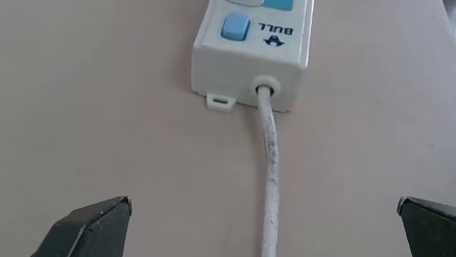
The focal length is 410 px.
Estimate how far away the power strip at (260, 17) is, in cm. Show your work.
Physical size ≈ 5.6 cm
Edges: (205, 12), (310, 23)
Apparent size = sqrt((310 - 205)^2 + (23 - 12)^2) = 106 px
Distance from the camera = focal length * physical size / apparent size = 410 * 5.6 / 106 = 21.7 cm
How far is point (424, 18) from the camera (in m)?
0.299
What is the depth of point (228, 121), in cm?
21.9
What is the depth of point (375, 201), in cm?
20.1
